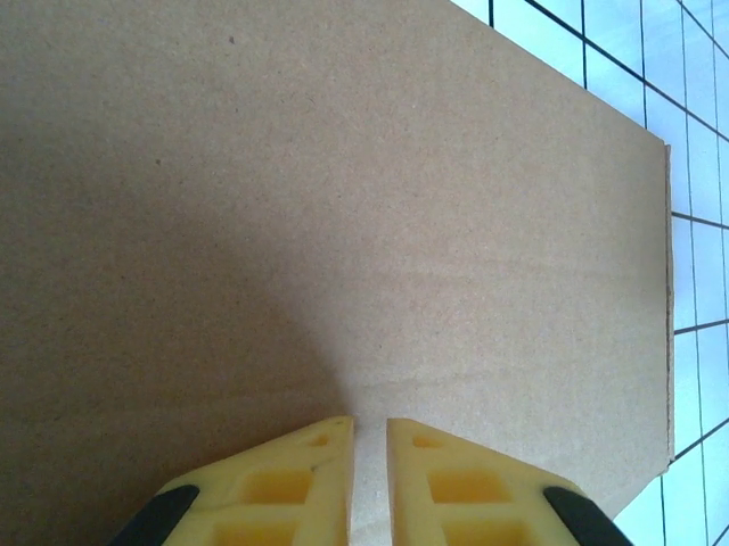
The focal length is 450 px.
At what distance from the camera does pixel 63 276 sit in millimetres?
64

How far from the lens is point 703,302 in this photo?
1.382 feet

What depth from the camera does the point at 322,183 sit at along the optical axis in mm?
92

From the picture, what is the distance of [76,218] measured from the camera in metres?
0.07

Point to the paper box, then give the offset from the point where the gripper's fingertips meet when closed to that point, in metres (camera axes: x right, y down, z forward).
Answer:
(342, 205), offset (-0.006, -0.049, 0.001)

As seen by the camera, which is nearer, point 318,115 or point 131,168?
point 131,168

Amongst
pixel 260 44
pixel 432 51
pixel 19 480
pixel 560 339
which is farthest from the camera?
pixel 560 339

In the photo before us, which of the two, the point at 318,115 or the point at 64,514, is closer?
the point at 64,514

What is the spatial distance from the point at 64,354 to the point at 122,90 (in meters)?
0.04

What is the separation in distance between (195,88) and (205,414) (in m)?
0.06

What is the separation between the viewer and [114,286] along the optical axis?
2.67 inches

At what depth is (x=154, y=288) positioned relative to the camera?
71 millimetres

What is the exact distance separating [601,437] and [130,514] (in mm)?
170

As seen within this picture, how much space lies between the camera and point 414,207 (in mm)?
109

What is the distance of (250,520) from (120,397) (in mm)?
28

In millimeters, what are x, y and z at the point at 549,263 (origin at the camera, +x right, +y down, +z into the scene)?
(62, -4, 149)

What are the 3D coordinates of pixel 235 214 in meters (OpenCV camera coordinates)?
(-0.023, -0.011, 0.080)

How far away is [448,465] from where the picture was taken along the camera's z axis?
7.1 centimetres
